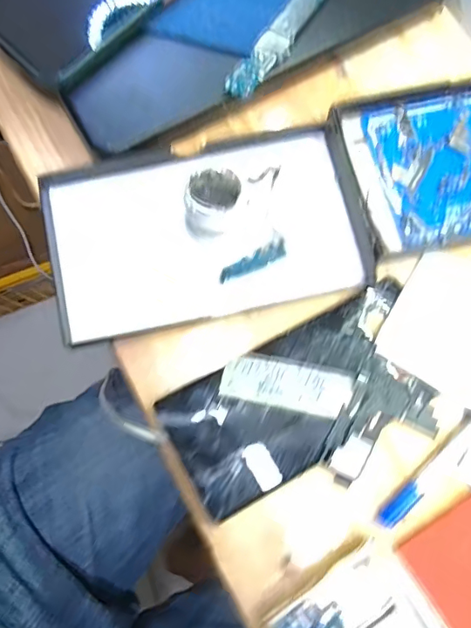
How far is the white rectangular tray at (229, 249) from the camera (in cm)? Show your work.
Edges: (50, 262), (360, 200)
Real size: about 18.3 cm
Apparent size = sqrt((360 - 50)^2 + (262 - 200)^2) = 316 px
Focal length: about 490 px
Distance = focal length * real size / apparent size = 490 * 18.3 / 316 = 28.4 cm
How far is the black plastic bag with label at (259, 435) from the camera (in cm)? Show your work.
Edges: (176, 451), (373, 346)
Real size: about 12.0 cm
Apparent size = sqrt((373 - 176)^2 + (451 - 346)^2) = 223 px
Distance = focal length * real size / apparent size = 490 * 12.0 / 223 = 26.4 cm
